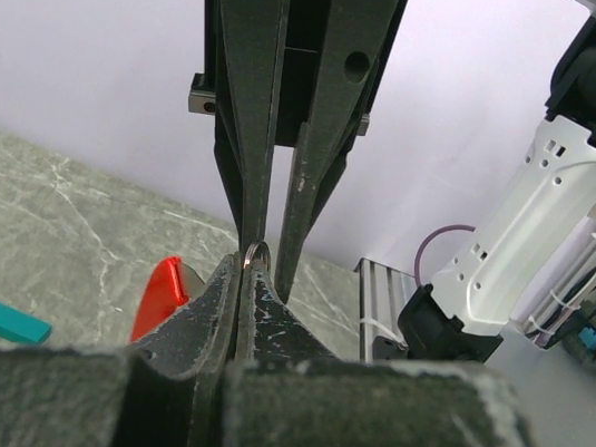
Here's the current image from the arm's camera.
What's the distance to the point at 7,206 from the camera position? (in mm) roughly 573 millimetres
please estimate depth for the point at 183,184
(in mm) roughly 766 millimetres
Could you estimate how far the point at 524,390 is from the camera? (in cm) roughly 66.0 centimetres
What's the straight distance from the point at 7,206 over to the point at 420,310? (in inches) roughly 19.7 inches
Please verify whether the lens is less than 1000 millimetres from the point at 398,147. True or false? true
